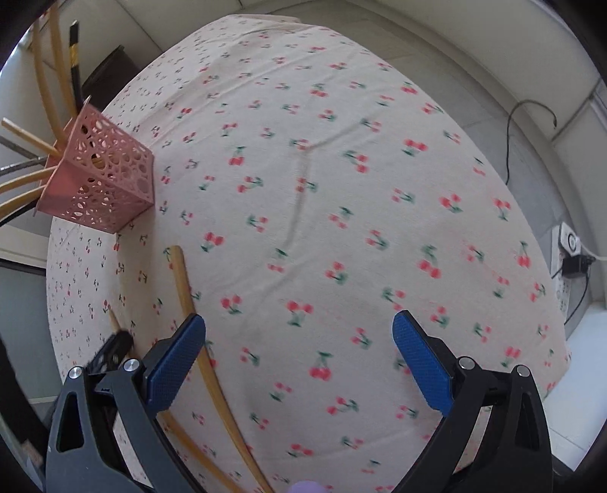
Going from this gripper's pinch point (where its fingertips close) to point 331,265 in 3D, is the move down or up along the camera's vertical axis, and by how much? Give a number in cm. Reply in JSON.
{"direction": "up", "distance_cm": 2.8}

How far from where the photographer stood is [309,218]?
14.1cm

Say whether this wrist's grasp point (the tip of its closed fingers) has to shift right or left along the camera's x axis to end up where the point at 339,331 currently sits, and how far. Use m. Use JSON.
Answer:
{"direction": "right", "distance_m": 0.021}

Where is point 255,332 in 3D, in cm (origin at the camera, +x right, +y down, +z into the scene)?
(-2.7, 5.0, 13.5)

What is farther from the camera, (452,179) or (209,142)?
(209,142)

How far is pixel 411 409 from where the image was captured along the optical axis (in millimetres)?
105

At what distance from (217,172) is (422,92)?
0.18 meters

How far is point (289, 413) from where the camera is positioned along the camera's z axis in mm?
120

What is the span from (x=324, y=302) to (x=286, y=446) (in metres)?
0.11

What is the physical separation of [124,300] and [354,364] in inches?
7.80

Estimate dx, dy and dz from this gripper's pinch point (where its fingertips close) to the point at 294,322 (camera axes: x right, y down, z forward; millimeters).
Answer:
(-4, 5, 2)

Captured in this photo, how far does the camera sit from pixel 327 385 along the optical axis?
0.12 m

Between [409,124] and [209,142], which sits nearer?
[409,124]

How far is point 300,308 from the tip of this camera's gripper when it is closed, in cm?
0.4

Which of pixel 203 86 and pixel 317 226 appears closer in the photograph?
pixel 317 226

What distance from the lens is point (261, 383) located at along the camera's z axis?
12.8 cm

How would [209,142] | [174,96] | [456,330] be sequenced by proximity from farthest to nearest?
[174,96] → [209,142] → [456,330]

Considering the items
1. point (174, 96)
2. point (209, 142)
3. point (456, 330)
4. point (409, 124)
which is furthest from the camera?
point (174, 96)

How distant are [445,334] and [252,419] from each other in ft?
0.44

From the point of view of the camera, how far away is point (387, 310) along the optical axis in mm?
121

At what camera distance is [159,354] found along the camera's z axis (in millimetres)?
72

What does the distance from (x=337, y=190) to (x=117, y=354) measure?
206mm

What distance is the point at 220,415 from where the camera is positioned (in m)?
0.13

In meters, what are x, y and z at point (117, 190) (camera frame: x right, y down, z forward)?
(-0.143, -0.047, 0.139)

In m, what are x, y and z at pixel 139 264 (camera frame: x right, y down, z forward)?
(-0.139, 0.012, 0.169)

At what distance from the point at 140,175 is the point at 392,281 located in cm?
21.6

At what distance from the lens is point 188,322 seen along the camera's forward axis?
97 millimetres
